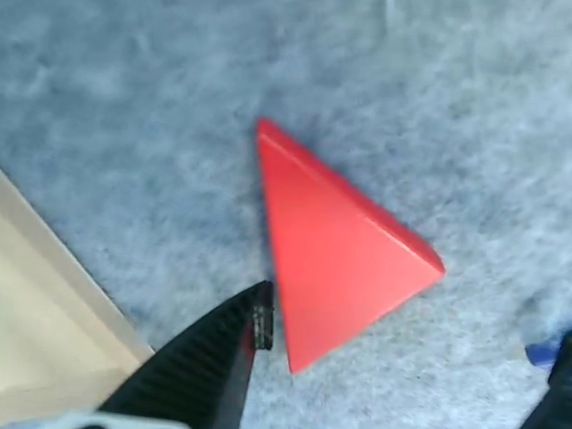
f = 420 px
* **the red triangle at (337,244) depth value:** 114 millimeters
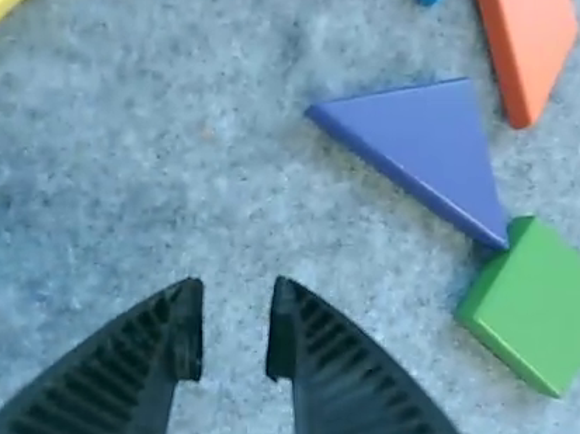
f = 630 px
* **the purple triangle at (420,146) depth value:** 168 millimeters
